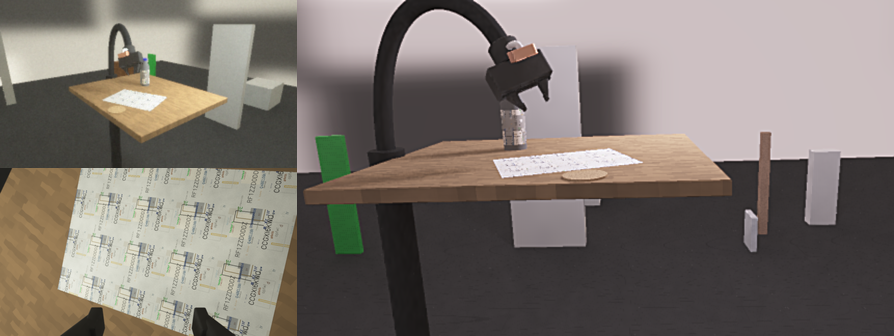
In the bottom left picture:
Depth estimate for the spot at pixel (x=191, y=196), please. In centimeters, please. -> Estimated at 22.3 centimeters.
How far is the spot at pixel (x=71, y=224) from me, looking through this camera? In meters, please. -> The spot at pixel (x=71, y=224) sits about 0.283 meters away.
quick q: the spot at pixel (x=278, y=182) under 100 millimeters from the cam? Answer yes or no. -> No.
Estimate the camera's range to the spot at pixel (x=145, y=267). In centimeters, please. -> Its depth is about 23.9 centimeters.
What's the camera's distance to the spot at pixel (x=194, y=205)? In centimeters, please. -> 22.1 centimeters.
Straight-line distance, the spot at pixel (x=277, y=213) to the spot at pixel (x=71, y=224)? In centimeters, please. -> Around 28.2 centimeters.
